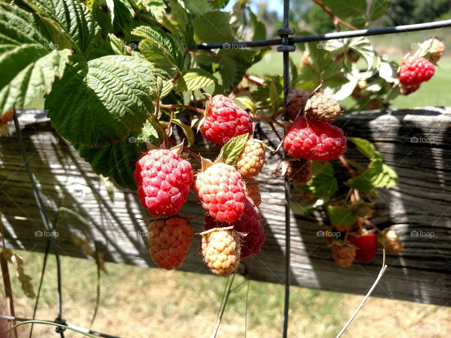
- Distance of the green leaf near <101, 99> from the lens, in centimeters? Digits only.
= 20.4
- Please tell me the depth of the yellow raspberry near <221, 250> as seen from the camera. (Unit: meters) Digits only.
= 0.201
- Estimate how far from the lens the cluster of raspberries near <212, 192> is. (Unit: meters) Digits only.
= 0.201
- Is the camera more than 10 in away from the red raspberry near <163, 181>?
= nope
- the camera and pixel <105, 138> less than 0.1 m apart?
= nope
